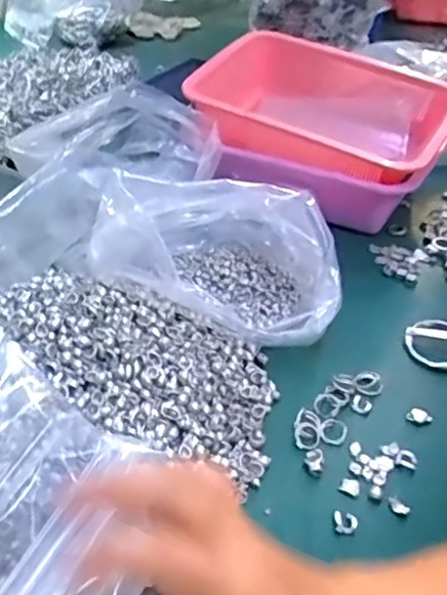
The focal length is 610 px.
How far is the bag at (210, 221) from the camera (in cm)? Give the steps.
Edges: (90, 238), (341, 285)
Real size ≈ 25.0 cm
Size in the image = √((341 − 90)² + (285 − 238)²) = 255 px
Distance = focal length × real size ÷ size in the image = 610 × 25.0 ÷ 255 = 59.8 cm
